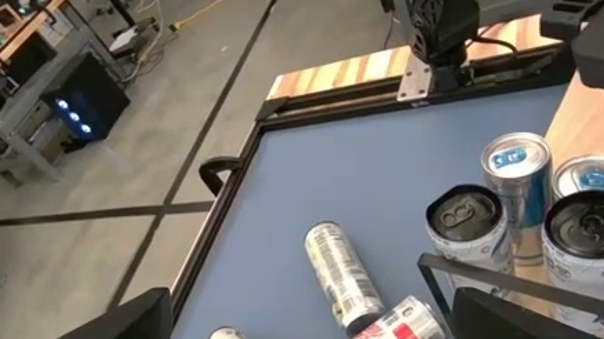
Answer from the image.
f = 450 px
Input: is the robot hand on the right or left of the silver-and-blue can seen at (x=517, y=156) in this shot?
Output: left
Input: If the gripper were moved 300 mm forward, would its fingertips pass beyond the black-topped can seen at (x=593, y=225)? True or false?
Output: true
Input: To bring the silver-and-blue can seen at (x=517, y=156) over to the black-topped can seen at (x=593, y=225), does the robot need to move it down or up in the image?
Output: down
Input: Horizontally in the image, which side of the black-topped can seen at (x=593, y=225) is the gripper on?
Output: left
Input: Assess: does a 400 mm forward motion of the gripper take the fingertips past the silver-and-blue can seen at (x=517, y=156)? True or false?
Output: true
